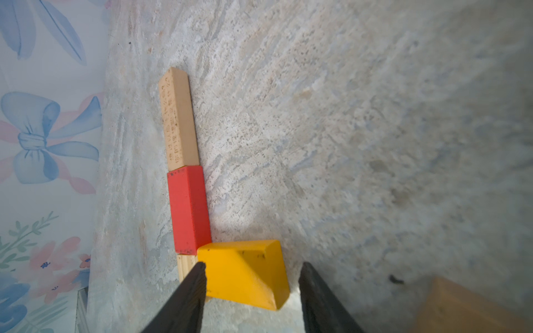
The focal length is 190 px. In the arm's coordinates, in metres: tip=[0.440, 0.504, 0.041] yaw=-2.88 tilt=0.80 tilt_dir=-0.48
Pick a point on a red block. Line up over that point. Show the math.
Red block: at (188, 210)
Where the gripper would land: (258, 271)
Error right in the image ≈ -0.060 m
Error up in the image ≈ 0.022 m
Image right, in the arm's axes = (cos(yaw), sin(yaw)) = (cos(-2.88), sin(-2.88)) = (-0.966, -0.259)
Image up, in the arm's axes = (-sin(yaw), cos(yaw)) = (0.259, -0.966)
Move = error right · image right + error up · image up = -0.060 · (-0.966, -0.259) + 0.022 · (0.259, -0.966) = (0.064, -0.006) m
Target = tip + move = (0.440, 0.504) + (0.064, -0.006) = (0.504, 0.498) m
Length of the move = √(0.064² + (-0.006)²) = 0.064 m
Lined up before moving (within 0.02 m)? 0.064 ≥ 0.02, so no
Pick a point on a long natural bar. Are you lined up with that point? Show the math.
Long natural bar: at (178, 118)
Where the gripper would land: (258, 271)
Error right in the image ≈ -0.072 m
Error up in the image ≈ 0.086 m
Image right, in the arm's axes = (cos(yaw), sin(yaw)) = (cos(-2.88), sin(-2.88)) = (-0.966, -0.259)
Image up, in the arm's axes = (-sin(yaw), cos(yaw)) = (0.259, -0.966)
Move = error right · image right + error up · image up = -0.072 · (-0.966, -0.259) + 0.086 · (0.259, -0.966) = (0.092, -0.064) m
Target = tip + move = (0.440, 0.504) + (0.092, -0.064) = (0.532, 0.440) m
Length of the move = √(0.092² + (-0.064)²) = 0.112 m
Lined up (within 0.02 m)? 0.112 ≥ 0.02, so no
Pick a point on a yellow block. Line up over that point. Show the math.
Yellow block: at (244, 270)
Where the gripper would land: (258, 271)
Error right in the image ≈ -0.009 m
Error up in the image ≈ -0.003 m
Image right, in the arm's axes = (cos(yaw), sin(yaw)) = (cos(-2.88), sin(-2.88)) = (-0.966, -0.259)
Image up, in the arm's axes = (-sin(yaw), cos(yaw)) = (0.259, -0.966)
Move = error right · image right + error up · image up = -0.009 · (-0.966, -0.259) + (-0.003) · (0.259, -0.966) = (0.008, 0.005) m
Target = tip + move = (0.440, 0.504) + (0.008, 0.005) = (0.448, 0.509) m
Length of the move = √(0.008² + 0.005²) = 0.009 m
Lined up before moving (within 0.02 m)? 0.009 < 0.02, so yes
